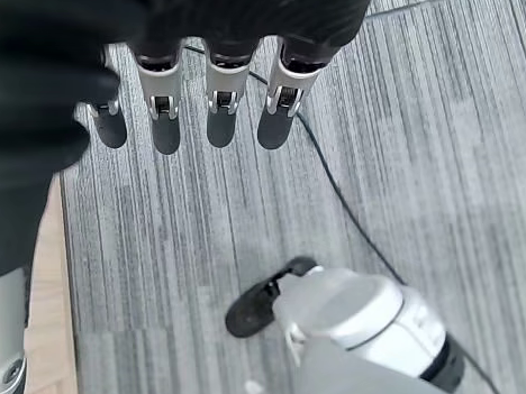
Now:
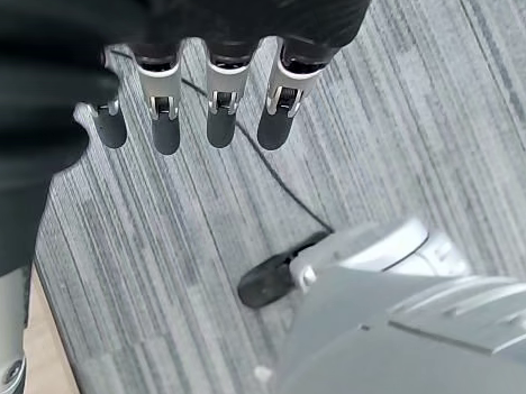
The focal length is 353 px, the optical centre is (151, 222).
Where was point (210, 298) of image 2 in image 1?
[218, 301]
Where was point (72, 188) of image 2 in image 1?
[114, 171]
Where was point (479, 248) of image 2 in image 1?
[503, 312]
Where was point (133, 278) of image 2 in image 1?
[149, 266]
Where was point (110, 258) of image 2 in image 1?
[133, 243]
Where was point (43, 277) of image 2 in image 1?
[69, 248]
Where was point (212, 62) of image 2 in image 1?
on the gripper
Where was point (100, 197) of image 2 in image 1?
[138, 185]
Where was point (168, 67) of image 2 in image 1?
on the gripper
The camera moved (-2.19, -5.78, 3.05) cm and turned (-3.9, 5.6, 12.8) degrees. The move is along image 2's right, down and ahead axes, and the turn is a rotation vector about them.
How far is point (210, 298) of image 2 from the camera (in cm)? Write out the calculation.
In image 1: (218, 301)
Lens distortion: small
Corrected for the turn = (218, 301) rotated by (3.9, -5.6, -12.8) degrees = (195, 263)
Disparity in y = 263 - 298 = -35 px
Pixels from centre = 263 - 222 = 41 px
Depth = (focal length * move down - pixels from centre * move ahead) / disparity = (353 * (-5.78) - 41 * 3.05) / (-35) = (-2040.34 - 125.05) / (-35) = -2165.39 / (-35) = 61.9 cm
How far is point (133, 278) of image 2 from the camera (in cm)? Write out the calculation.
In image 1: (149, 266)
Lens distortion: small
Corrected for the turn = (149, 266) rotated by (3.9, -5.6, -12.8) degrees = (122, 245)
Disparity in y = 245 - 278 = -33 px
Pixels from centre = 245 - 222 = 23 px
Depth = (focal length * move down - pixels from centre * move ahead) / disparity = (353 * (-5.78) - 23 * 3.05) / (-33) = (-2040.34 - 70.15) / (-33) = -2110.49 / (-33) = 64.0 cm
